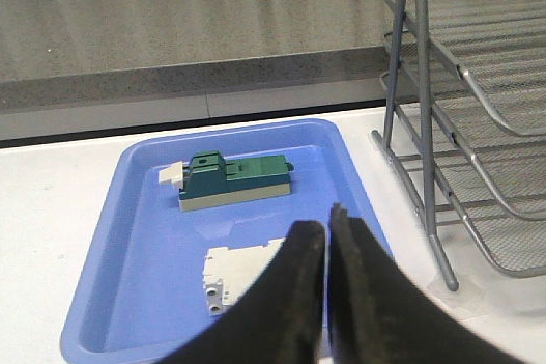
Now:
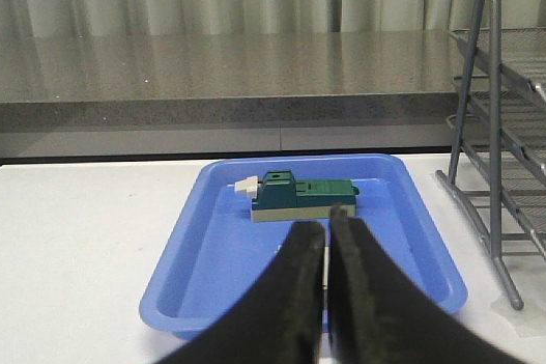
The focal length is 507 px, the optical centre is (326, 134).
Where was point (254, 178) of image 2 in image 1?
[179, 165]
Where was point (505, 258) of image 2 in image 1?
[439, 232]
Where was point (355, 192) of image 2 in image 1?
[289, 168]
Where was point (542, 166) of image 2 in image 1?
[472, 156]
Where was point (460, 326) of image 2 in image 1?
on the gripper
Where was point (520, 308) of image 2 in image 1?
[455, 289]
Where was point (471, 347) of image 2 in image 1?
on the gripper
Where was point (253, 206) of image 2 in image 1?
[181, 196]
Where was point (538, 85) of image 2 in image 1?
[466, 71]
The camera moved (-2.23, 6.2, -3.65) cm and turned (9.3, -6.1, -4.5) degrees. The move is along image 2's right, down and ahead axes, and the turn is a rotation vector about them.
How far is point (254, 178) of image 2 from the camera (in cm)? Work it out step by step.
Match in image 1: (179, 165)
Lens distortion: small
Corrected for the turn = (179, 165) rotated by (-9.3, 6.1, 4.5) degrees = (228, 238)
Parallax in y = 238 − 178 = 60 px
Pixels from centre = 238 − 134 = 104 px
Depth = (focal length × move down − pixels from centre × move ahead) / parallax = (507 × 6.2 − 104 × (-3.65)) / 60 = (3143.4 − (-379.6)) / 60 = 3523 / 60 = 58.7 cm
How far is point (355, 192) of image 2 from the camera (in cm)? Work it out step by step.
Match in image 1: (289, 168)
Lens distortion: small
Corrected for the turn = (289, 168) rotated by (-9.3, 6.1, 4.5) degrees = (337, 251)
Parallax in y = 251 − 192 = 59 px
Pixels from centre = 251 − 134 = 117 px
Depth = (focal length × move down − pixels from centre × move ahead) / parallax = (507 × 6.2 − 117 × (-3.65)) / 59 = (3143.4 − (-427.05)) / 59 = 3570.45 / 59 = 60.5 cm
